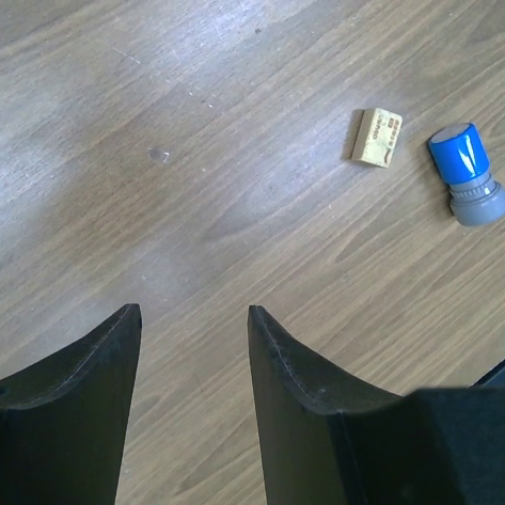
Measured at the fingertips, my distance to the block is 18.2 cm.
